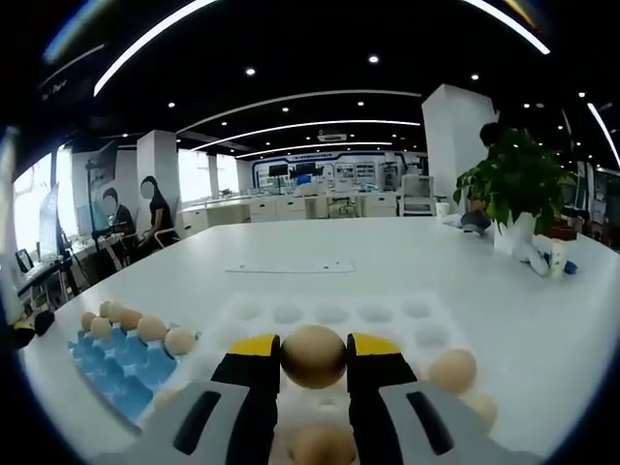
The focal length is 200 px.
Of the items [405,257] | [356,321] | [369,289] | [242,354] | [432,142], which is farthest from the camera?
[432,142]

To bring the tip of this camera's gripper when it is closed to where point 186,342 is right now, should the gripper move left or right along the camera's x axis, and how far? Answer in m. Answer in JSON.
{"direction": "left", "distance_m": 0.146}

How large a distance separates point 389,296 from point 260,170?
20.744 feet

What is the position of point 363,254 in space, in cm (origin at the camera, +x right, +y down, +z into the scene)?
(12.9, 3.6, 51.3)

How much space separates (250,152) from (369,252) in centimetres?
613.2

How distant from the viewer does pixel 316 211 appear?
3505 mm

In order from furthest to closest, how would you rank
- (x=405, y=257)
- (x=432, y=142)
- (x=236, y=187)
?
(x=236, y=187), (x=432, y=142), (x=405, y=257)

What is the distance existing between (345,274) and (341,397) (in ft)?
0.97

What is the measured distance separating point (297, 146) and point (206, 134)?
2.80 meters

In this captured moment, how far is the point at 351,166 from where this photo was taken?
18.247 ft

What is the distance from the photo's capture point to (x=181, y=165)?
482.1 centimetres

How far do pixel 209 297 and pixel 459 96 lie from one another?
3.94 meters

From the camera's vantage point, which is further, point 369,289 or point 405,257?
point 405,257

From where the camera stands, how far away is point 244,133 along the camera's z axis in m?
5.11

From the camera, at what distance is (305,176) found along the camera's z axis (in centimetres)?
362.4

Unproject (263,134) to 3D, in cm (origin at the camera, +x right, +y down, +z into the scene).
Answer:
(-152.5, -321.4, 547.2)

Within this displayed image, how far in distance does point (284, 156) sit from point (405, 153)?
145.49 inches

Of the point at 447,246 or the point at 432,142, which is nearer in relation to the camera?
the point at 447,246

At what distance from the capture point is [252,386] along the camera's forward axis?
62mm

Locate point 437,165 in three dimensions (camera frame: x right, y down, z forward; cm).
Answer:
(222.0, -134.8, 300.5)

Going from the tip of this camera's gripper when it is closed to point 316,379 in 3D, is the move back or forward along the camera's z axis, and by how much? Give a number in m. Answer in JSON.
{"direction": "back", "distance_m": 0.038}

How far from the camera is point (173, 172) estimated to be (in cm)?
377.8

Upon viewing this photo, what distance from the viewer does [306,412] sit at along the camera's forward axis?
110 millimetres

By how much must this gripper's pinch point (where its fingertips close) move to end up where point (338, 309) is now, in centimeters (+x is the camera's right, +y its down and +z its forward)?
(2.0, 3.0, 11.4)

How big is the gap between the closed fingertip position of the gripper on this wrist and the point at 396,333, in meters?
0.10

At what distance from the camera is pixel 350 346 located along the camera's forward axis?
0.317 feet

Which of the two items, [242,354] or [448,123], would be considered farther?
[448,123]
